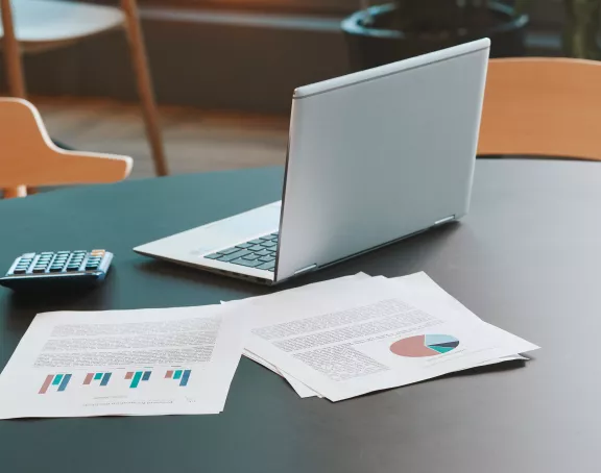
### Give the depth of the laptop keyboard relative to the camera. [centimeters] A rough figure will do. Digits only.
147

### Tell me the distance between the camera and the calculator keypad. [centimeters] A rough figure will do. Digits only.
143

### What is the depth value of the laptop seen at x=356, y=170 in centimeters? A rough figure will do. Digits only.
142

